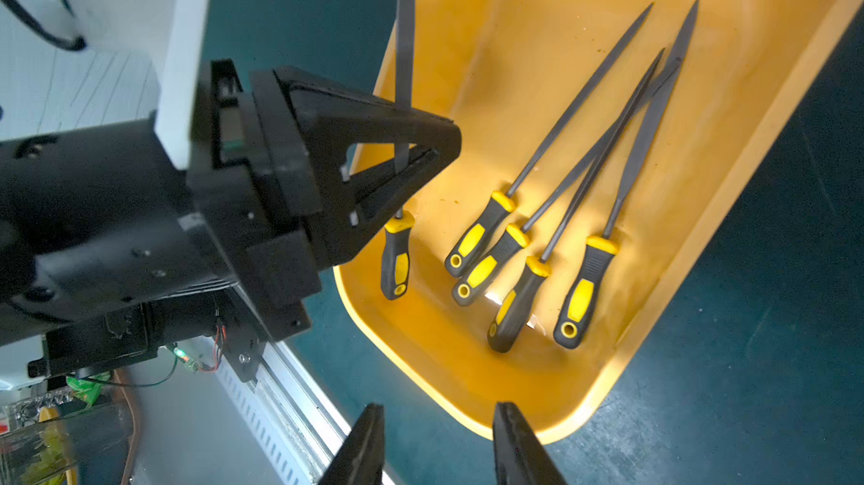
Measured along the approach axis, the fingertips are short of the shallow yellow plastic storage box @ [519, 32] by 18 cm.
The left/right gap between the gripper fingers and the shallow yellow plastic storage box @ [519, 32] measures 6 cm right.
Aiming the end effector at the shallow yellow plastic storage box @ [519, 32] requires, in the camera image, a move up.
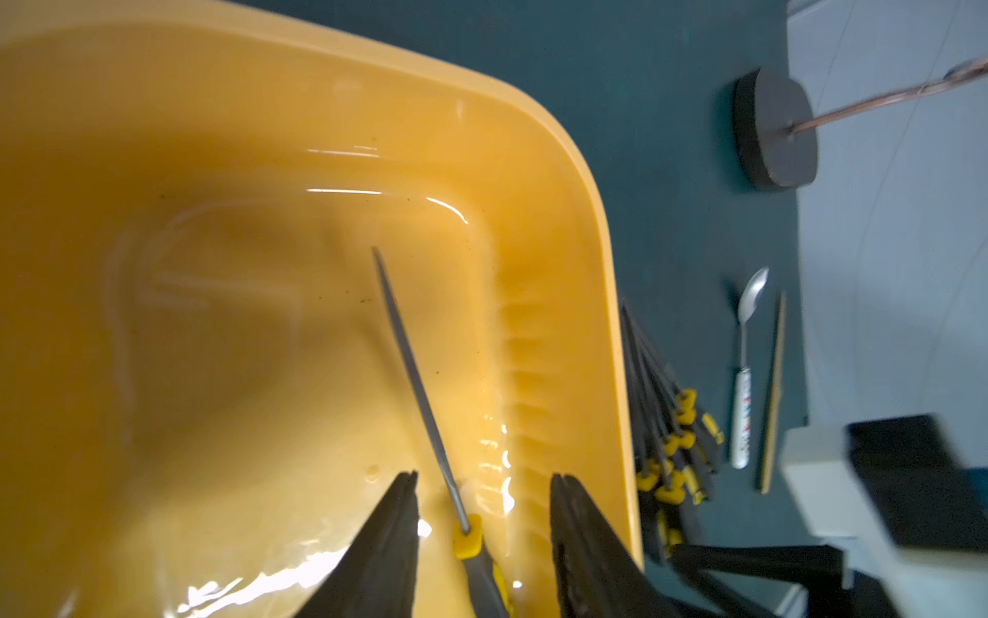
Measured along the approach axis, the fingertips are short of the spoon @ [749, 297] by 24 cm.
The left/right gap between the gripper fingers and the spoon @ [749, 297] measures 25 cm right.
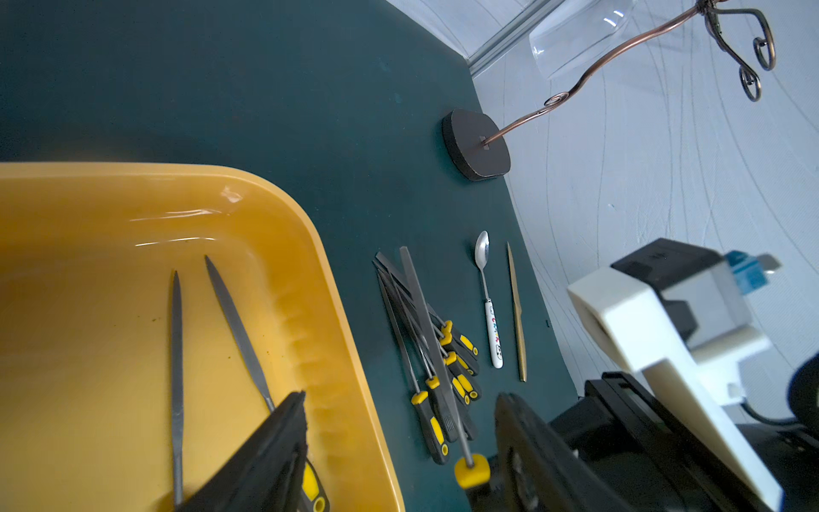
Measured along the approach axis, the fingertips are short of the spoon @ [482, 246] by 32 cm.
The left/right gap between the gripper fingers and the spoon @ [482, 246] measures 11 cm right.
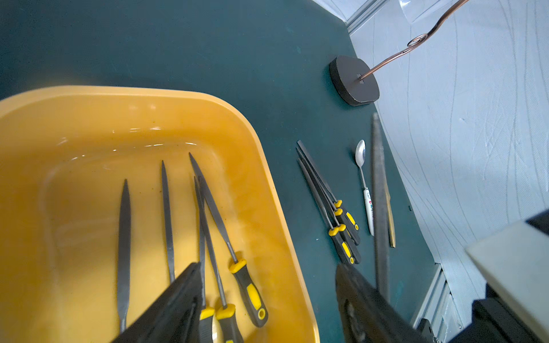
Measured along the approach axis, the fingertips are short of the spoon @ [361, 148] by 31 cm.
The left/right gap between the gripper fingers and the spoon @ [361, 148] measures 18 cm right.
